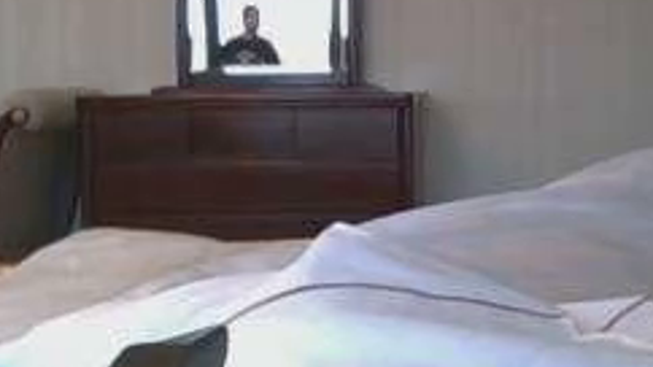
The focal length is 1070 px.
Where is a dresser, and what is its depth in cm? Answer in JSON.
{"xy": [222, 163], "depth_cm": 360.9}
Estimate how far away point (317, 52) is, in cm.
401.7
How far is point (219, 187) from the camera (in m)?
3.612
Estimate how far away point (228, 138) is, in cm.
360.5
